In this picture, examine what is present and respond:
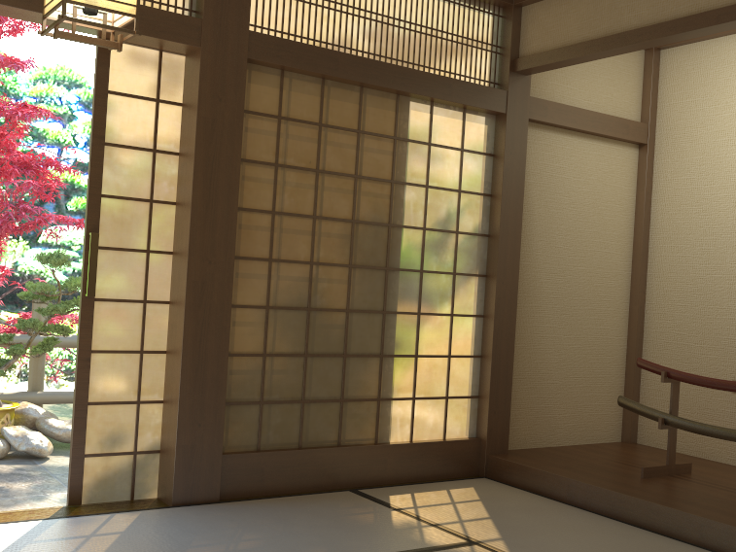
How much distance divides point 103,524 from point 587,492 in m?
2.53

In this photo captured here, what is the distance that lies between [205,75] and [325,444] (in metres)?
2.07

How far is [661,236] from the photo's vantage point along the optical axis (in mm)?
6085

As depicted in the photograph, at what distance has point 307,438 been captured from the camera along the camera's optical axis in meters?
4.67

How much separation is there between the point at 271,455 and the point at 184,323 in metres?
0.88

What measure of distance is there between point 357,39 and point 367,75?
0.75 feet

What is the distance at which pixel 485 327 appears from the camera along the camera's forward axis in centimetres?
538

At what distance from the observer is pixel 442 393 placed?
522 cm

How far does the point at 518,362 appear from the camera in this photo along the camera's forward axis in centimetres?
556

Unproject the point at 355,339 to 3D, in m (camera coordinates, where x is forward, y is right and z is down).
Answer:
(4.83, -0.07, 0.36)

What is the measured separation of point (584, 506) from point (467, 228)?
173 centimetres

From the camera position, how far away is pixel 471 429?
5361 mm

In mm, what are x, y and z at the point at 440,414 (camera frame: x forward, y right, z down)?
(5217, 436, 832)

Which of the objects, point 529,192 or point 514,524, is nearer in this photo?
point 514,524

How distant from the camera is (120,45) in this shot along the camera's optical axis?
253 centimetres

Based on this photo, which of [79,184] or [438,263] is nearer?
[438,263]

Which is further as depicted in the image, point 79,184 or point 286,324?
point 79,184

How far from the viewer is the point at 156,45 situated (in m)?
4.13

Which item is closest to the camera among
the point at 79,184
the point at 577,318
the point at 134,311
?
the point at 134,311

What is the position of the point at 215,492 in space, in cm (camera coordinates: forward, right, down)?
(425, -76, 108)

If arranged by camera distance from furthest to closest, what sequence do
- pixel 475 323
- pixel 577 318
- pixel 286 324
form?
pixel 577 318, pixel 475 323, pixel 286 324

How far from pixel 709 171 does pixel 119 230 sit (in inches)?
153

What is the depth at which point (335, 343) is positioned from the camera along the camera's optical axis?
4755 millimetres
